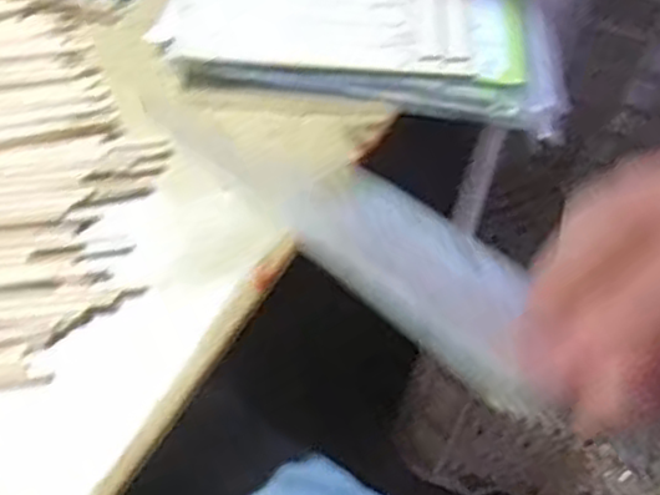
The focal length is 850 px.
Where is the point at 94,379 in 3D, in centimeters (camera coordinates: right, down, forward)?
(-11.4, 6.4, 41.4)

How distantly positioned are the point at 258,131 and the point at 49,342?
0.16 metres

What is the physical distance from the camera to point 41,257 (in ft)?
1.44

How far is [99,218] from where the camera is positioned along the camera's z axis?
1.491 feet

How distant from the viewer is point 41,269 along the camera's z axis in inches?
17.13

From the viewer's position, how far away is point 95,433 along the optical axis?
1.315ft

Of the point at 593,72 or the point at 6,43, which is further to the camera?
the point at 593,72

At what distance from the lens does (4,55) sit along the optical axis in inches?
20.16

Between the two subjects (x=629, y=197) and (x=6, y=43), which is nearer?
(x=629, y=197)

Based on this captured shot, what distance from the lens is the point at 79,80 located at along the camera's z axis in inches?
19.77

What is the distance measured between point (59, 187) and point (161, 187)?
0.177 feet

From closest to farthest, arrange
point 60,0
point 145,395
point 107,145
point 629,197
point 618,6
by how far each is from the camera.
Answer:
point 629,197 < point 145,395 < point 107,145 < point 60,0 < point 618,6

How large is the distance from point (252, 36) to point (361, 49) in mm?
67

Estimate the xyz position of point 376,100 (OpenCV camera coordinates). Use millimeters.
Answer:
(28, -88, 510)

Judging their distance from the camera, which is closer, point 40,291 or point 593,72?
point 40,291

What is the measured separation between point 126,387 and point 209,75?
0.19 metres

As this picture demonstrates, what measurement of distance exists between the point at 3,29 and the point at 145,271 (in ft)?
0.67

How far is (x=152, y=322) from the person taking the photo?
16.90 inches

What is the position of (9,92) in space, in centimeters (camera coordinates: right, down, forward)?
(-18.7, -9.0, 49.6)

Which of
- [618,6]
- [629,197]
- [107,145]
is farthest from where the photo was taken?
[618,6]

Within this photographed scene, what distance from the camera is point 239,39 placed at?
1.679ft

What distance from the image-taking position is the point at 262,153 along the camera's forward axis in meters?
0.48

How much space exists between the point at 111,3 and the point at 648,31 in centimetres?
53.4
